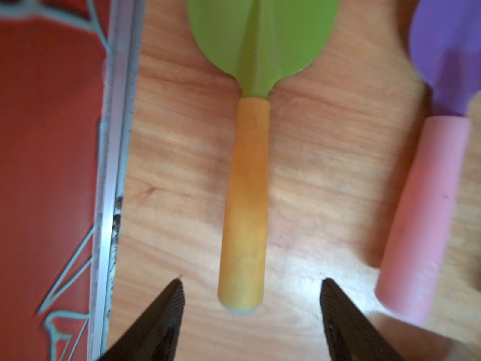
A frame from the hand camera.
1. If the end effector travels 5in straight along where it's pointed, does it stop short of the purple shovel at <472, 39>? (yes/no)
No
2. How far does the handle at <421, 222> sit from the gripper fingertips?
I'd put it at 0.094m.
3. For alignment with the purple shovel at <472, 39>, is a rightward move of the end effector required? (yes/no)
Yes
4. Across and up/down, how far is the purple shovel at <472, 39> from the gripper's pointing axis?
Shift 0.109m to the right and 0.099m up.
